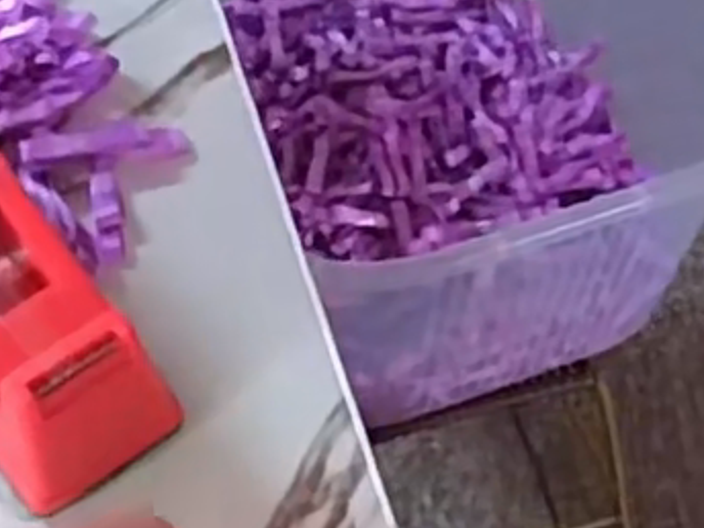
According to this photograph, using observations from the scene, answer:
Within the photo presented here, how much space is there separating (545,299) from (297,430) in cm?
39.6

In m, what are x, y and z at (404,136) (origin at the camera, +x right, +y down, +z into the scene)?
(0.038, -0.094, 0.897)

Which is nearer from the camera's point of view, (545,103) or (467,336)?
(467,336)

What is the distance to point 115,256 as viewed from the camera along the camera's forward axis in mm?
486

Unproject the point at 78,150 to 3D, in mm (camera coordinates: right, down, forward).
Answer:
(-114, -47, 509)

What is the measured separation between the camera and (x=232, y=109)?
1.756 feet

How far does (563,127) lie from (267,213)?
0.477m

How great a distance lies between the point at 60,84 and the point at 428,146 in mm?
414

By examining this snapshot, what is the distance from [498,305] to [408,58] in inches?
9.16

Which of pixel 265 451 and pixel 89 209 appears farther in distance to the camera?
pixel 89 209

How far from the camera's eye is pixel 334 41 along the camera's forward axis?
946mm

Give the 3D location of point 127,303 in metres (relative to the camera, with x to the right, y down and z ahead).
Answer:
(-0.088, 0.016, 0.480)

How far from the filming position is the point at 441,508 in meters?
1.239

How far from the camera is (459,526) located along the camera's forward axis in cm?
122.3

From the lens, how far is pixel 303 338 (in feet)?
1.534

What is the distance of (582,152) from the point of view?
907 millimetres

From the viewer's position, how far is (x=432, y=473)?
1.260m

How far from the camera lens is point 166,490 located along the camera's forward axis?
1.404 ft

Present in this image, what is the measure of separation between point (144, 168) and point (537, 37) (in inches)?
21.21

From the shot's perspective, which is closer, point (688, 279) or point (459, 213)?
point (459, 213)

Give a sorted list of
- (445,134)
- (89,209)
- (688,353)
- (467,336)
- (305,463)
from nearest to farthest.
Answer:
(305,463)
(89,209)
(467,336)
(445,134)
(688,353)

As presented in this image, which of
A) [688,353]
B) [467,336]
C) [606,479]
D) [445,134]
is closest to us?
[467,336]
